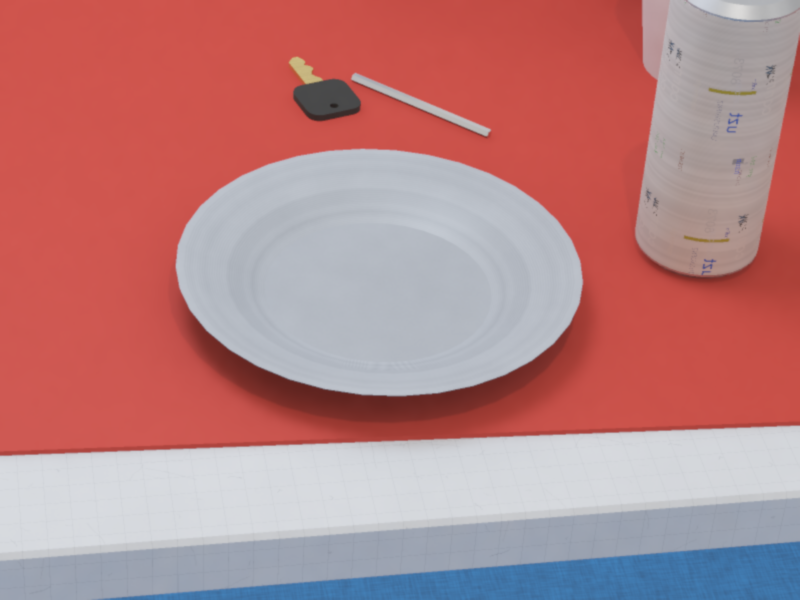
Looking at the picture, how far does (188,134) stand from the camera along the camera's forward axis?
3.396 ft

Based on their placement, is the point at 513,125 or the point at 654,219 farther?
the point at 513,125

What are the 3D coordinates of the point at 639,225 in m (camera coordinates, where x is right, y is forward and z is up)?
(0.102, 0.977, 0.032)

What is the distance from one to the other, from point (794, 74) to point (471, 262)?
234 mm

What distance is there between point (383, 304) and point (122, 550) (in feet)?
0.556

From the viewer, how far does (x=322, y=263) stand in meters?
0.958

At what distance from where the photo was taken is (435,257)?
3.169 ft

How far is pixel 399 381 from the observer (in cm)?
88.4

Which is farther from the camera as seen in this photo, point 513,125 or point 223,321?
point 513,125

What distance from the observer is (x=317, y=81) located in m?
1.071

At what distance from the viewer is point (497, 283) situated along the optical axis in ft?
3.123

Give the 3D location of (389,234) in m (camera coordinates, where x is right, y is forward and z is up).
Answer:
(-0.004, 0.977, 0.028)

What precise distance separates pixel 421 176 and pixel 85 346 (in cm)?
17.4

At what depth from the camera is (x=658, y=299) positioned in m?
0.959

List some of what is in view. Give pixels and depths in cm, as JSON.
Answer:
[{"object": "plate", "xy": [379, 272], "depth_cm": 95.5}]

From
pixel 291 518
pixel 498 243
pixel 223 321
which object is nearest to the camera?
pixel 291 518

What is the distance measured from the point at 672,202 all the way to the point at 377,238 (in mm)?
126

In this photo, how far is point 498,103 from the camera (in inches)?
42.15
